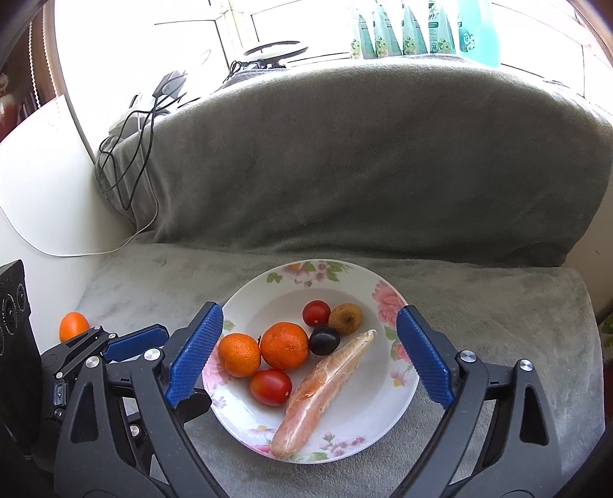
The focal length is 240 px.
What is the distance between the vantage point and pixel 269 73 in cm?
20.8

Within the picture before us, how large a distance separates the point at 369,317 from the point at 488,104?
20.6 cm

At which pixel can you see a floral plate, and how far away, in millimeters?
[383,402], 131 millimeters

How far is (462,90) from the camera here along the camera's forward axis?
124 millimetres

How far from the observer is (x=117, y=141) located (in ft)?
0.962

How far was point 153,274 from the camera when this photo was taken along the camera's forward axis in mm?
312

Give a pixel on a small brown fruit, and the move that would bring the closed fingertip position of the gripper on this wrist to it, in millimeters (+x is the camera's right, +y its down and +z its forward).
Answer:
(345, 318), offset (29, 24, 50)

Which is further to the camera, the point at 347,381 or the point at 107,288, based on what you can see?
the point at 107,288

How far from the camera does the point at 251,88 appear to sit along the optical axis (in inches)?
7.09

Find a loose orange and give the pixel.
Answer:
(74, 326)

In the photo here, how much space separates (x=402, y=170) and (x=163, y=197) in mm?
345

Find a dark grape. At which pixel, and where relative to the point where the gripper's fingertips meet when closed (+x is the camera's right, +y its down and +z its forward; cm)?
(324, 340), offset (1.1, 3.8, 3.9)

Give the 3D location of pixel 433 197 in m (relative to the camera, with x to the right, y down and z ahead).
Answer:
(0.118, -0.042, 0.198)

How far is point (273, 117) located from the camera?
0.634ft

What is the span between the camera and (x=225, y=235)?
33.8 cm

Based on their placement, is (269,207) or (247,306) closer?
(247,306)

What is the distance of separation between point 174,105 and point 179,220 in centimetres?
18.3

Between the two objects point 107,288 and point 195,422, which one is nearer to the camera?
point 195,422

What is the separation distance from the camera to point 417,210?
21.5cm

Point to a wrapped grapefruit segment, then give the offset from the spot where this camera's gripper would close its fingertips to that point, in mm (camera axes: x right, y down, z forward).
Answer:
[326,387], offset (11, 59, 5)

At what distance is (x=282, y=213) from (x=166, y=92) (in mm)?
323

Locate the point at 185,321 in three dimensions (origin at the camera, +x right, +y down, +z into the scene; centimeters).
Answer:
(-14.4, 9.3, 24.0)
